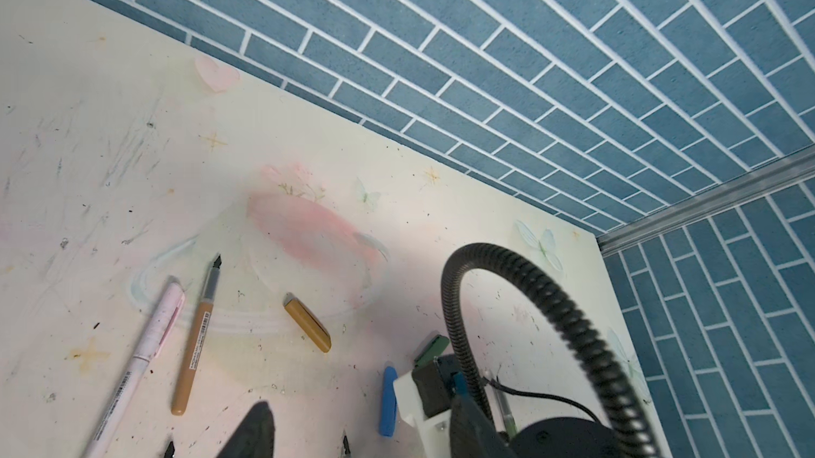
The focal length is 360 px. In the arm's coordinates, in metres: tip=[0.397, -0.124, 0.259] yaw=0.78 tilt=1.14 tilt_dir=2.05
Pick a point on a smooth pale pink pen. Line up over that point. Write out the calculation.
Smooth pale pink pen: at (163, 319)
Spot straight below the gripper: (179, 449)
Error right in the image ≈ -0.034 m
Error up in the image ≈ 0.083 m
Image right, in the arm's axes = (cos(yaw), sin(yaw)) = (cos(0.78), sin(0.78)) = (0.711, 0.703)
Image up, in the arm's axes = (-sin(yaw), cos(yaw)) = (-0.703, 0.711)
Move = error right × image right + error up × image up = -0.034 × (0.711, 0.703) + 0.083 × (-0.703, 0.711) = (-0.083, 0.035) m
New position = tip + move = (0.397, -0.124) + (-0.083, 0.035) = (0.314, -0.089) m
Length of the move = √((-0.083)² + 0.035²) = 0.090 m
Lined up before the move (within 0.02 m)? 0.090 ≥ 0.02, so no
